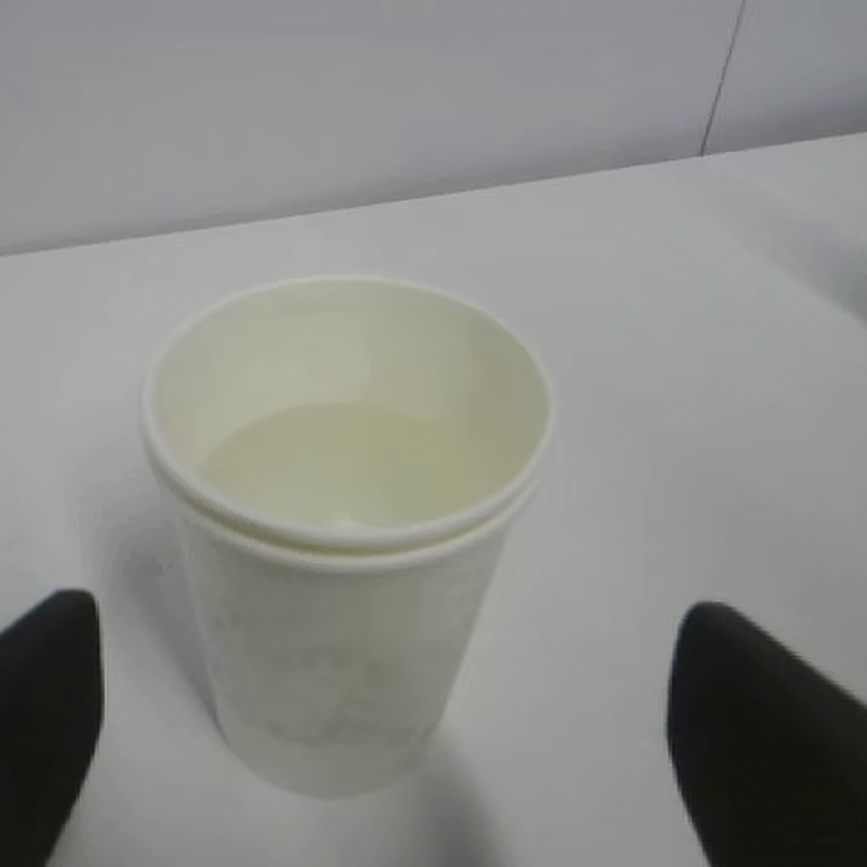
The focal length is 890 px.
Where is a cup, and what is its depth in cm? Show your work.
Position in the image: (356, 378)
Endpoints: (220, 725), (402, 283)
Apparent size = √((402 - 220)² + (725 - 283)²) = 478 px
Real size ≈ 9.5 cm
Distance = focal length · real size / apparent size = 890 · 9.5 / 478 = 17.7 cm
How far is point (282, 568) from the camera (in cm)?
12.2
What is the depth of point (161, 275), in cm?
34.8
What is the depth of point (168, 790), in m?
0.175
